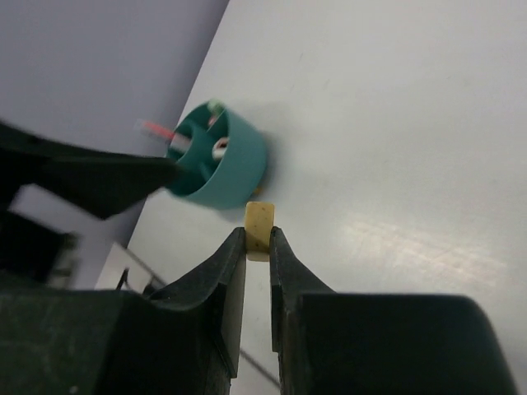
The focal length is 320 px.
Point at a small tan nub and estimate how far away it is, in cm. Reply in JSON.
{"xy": [259, 226], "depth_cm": 14.3}
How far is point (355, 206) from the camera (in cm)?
37.4
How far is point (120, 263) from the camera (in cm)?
67.6
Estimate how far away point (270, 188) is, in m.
0.470
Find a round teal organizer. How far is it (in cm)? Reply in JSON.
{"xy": [224, 164], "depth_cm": 41.1}
